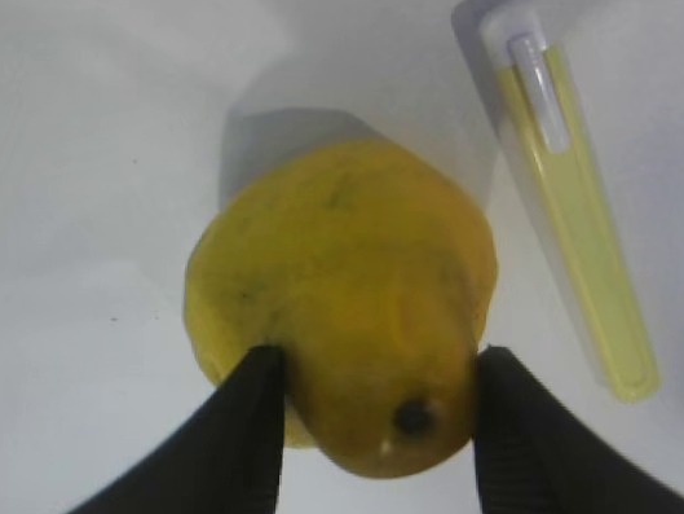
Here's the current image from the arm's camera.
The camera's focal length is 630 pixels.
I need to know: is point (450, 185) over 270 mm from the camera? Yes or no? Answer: no
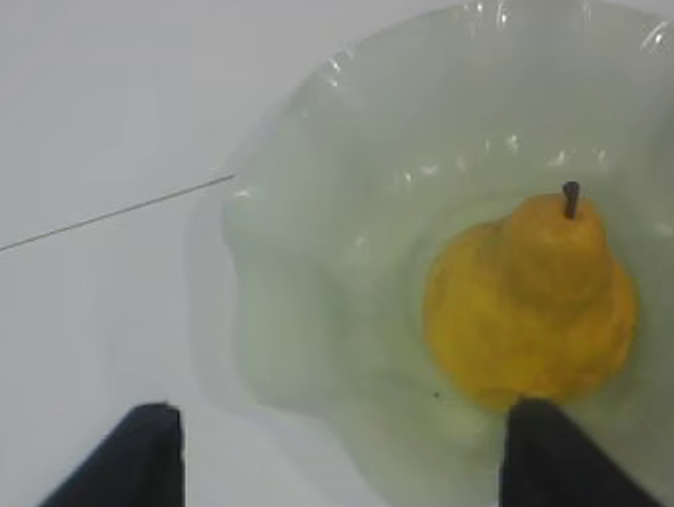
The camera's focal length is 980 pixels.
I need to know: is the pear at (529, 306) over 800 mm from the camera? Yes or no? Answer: no
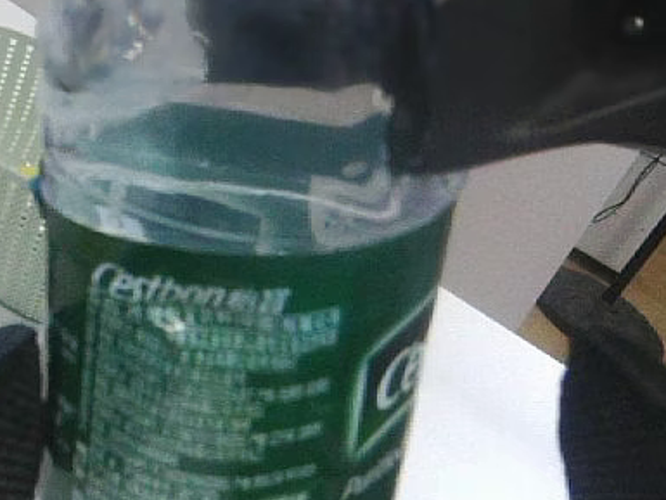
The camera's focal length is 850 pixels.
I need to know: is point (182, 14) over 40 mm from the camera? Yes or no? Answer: yes
